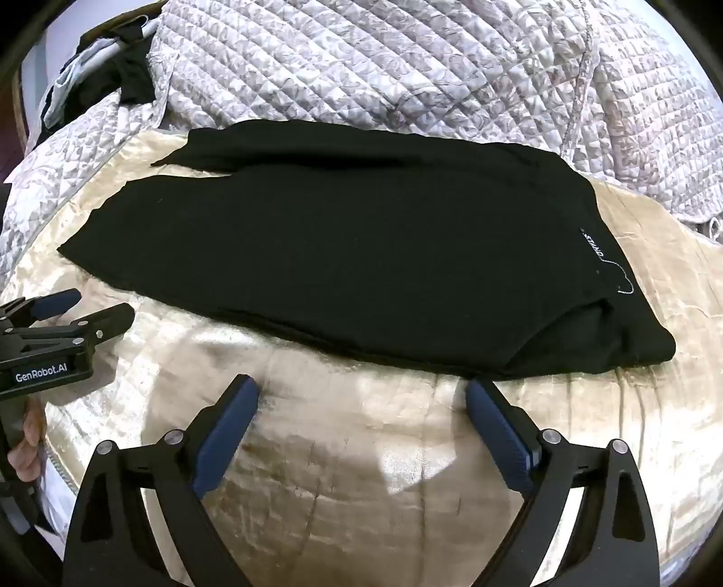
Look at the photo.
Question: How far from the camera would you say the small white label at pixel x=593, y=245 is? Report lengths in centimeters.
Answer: 16.2

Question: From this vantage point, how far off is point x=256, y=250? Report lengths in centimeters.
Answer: 15.9

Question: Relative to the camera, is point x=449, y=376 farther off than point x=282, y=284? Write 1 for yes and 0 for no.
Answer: 0

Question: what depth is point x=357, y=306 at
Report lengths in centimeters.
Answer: 12.9

